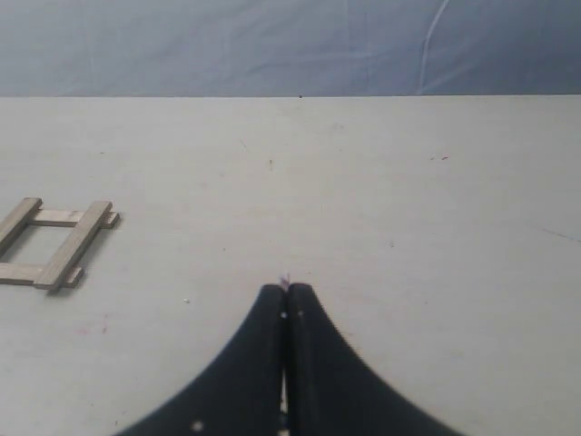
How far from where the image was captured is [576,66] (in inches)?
28.38

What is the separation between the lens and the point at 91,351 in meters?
0.32

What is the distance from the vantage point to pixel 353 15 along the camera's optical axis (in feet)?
2.34

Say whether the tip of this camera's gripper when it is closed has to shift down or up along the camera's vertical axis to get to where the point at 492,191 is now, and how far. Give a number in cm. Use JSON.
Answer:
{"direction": "up", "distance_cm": 4.0}

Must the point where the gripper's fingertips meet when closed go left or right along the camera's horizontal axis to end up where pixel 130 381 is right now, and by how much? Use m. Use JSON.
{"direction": "left", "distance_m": 0.105}

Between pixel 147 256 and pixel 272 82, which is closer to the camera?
pixel 147 256

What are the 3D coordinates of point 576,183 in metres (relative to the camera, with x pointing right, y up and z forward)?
(0.291, 0.016, 0.457)

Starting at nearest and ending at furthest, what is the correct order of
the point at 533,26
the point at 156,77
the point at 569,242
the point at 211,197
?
the point at 569,242, the point at 211,197, the point at 533,26, the point at 156,77

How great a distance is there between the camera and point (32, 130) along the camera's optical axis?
603mm

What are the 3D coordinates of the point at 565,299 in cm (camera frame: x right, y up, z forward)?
(20.7, -7.5, 34.0)

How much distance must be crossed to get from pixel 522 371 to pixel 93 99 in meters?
0.65

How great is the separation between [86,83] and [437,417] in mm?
788

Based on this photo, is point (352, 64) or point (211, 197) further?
point (352, 64)

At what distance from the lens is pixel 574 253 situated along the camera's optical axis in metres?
0.38

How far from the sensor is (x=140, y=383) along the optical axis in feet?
0.97

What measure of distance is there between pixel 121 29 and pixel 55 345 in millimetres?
600

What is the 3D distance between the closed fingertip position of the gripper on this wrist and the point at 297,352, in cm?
3.5

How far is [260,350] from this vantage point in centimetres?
8.3

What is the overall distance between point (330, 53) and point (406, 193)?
383mm

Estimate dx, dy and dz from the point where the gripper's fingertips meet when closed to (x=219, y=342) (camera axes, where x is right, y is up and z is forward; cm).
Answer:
(-4.9, -7.0, 20.0)

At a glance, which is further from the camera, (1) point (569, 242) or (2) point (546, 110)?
(2) point (546, 110)

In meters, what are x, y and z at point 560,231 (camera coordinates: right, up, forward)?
(0.240, -0.028, 0.400)

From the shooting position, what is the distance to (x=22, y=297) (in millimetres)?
362

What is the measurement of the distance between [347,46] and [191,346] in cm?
57.8

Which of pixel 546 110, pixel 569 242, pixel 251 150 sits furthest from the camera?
pixel 546 110

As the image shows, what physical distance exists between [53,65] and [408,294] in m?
0.75

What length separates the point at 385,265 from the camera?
0.37m
